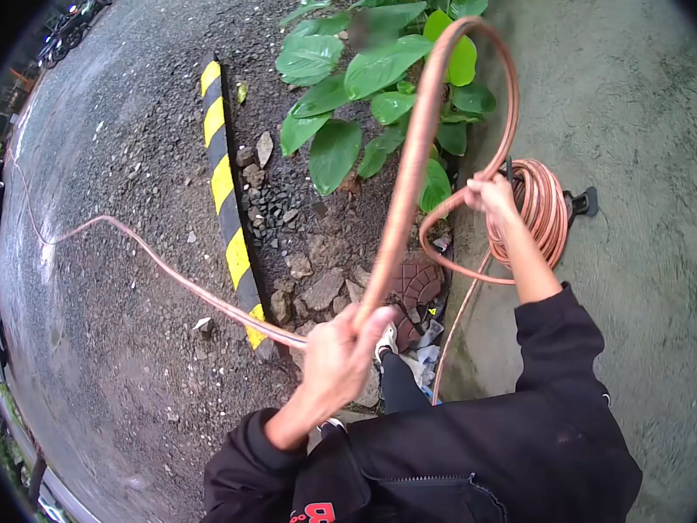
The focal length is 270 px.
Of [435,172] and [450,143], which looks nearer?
[435,172]

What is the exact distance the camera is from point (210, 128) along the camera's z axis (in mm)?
1154

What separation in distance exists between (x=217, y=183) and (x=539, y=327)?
1.319m

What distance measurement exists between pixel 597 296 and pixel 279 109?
5.059ft

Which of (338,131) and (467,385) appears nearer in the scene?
(338,131)

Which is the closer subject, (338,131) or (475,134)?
(338,131)

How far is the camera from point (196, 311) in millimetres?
1306

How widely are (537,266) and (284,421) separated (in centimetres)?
35.9

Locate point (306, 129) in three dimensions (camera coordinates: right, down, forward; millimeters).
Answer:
(-123, -373, 684)

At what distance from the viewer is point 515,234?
0.321 m

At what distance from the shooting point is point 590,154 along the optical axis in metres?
0.340

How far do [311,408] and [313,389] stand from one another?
1.9cm

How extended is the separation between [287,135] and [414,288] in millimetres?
804

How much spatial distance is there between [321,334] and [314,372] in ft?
0.121

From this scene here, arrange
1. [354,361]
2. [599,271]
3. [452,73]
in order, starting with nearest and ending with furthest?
[354,361] → [599,271] → [452,73]

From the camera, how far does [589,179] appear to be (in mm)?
349

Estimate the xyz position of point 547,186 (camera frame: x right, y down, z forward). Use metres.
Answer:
(0.397, -0.158, 0.414)

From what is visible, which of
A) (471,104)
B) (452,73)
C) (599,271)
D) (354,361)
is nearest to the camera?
(354,361)

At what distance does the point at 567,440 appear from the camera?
120 millimetres

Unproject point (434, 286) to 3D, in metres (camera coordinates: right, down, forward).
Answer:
(0.378, 0.110, 1.140)

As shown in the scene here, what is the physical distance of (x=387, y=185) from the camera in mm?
1212

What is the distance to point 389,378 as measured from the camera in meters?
0.794

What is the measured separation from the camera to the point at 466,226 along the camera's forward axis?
1.052 metres
